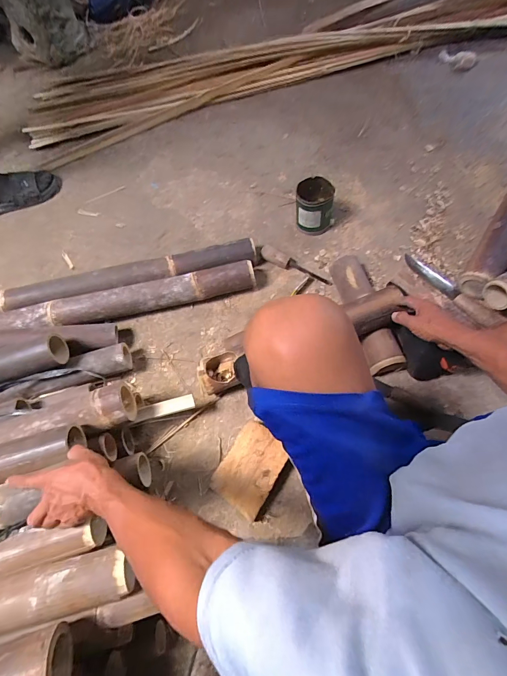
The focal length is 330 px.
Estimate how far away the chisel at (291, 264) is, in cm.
90.8
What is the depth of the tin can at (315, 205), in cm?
93.2
